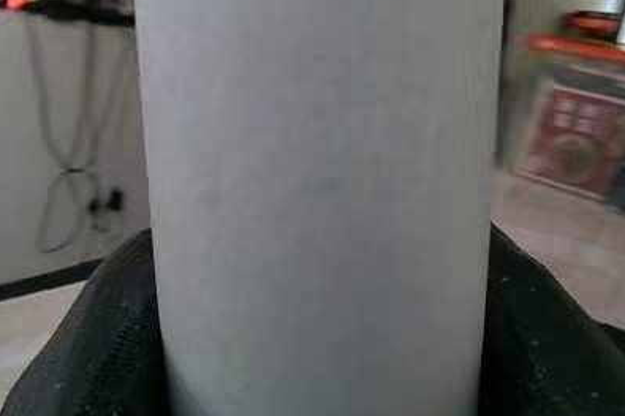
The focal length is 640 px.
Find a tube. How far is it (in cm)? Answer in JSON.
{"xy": [314, 162], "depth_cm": 5.6}
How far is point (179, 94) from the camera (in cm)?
6.0
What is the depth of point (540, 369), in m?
0.061
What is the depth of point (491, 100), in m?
0.062
